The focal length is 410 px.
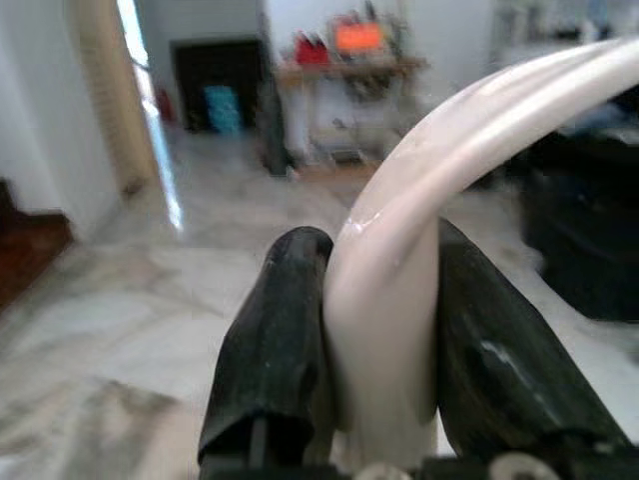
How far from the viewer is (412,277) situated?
61mm

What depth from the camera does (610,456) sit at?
7.4 cm

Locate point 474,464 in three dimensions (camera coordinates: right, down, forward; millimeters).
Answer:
(26, 39, 68)

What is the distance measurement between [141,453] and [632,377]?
1.168 meters

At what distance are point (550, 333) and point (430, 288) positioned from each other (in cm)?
2.2

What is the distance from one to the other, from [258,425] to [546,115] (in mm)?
92

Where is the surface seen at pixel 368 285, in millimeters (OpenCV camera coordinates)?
(7, 8, 61)

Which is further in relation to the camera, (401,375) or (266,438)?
(266,438)

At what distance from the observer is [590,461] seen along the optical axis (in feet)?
0.238

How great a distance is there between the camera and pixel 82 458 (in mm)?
891

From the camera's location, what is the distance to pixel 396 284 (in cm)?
6.1

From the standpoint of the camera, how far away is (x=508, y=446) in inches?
3.34

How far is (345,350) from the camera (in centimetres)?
6.7

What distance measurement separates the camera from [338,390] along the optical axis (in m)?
0.070

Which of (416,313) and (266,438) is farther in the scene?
(266,438)
